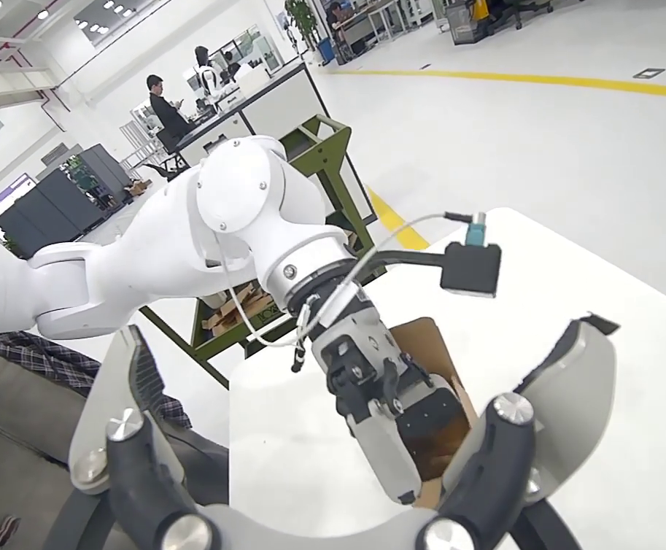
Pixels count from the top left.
How much more remote from the camera is the spot at (543,158) than the spot at (640,414)?
Answer: 1.15 metres
From where this photo was taken, how far away is the spot at (8,94)?
Answer: 3.96 metres
how far past the spot at (645,21) is the spot at (184,10), depth-wise
Answer: 2.36 metres
5 metres — is the spot at (94,179) closer than that to the camera?
Answer: Yep
Tell me how far into the scene the spot at (632,161) sits, measured from the camera.
Answer: 1.20 metres
Between the spot at (645,21) and the spot at (640,414), what's the distance?
Answer: 2.57 metres
